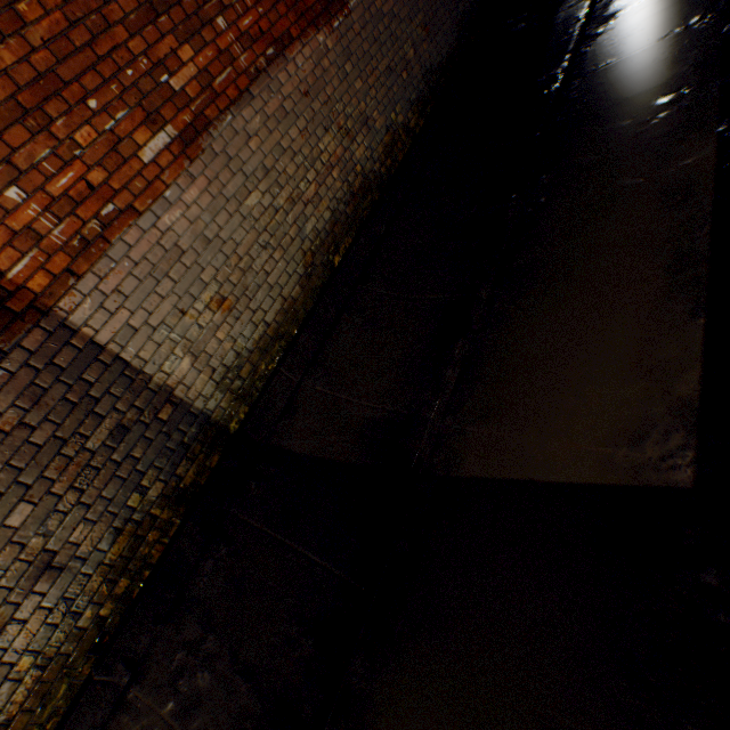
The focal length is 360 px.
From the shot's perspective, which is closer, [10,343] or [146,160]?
[10,343]

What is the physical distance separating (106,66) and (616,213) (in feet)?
13.0

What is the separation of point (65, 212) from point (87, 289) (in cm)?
49

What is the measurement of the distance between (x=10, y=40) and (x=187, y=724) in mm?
4299

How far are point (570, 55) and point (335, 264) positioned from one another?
14.7 ft

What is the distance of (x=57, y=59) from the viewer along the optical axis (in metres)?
2.26

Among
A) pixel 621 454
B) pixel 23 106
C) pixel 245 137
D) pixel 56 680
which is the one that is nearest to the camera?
pixel 621 454

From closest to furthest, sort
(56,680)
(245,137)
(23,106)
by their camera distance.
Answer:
(23,106) < (56,680) < (245,137)

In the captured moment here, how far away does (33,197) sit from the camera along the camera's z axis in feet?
7.36

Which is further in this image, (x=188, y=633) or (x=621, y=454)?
(x=188, y=633)

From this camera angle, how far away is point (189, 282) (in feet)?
9.62

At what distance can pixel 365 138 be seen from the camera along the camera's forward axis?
429 centimetres

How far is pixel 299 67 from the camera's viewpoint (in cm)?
361

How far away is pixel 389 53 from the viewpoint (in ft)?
14.9

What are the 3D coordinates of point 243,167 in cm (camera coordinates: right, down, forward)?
(-107, -175, 322)

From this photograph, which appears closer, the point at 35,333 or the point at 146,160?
the point at 35,333

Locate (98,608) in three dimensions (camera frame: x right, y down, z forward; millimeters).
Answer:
(-1864, 1704, 2555)

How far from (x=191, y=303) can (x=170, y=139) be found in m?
1.24

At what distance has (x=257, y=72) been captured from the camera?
3283 mm

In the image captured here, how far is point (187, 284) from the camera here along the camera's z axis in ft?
9.58

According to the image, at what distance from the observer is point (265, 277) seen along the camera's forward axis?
341cm

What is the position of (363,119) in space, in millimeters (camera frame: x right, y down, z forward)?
(-20, -2862, 4250)

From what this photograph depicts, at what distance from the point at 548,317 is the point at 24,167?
11.9 feet
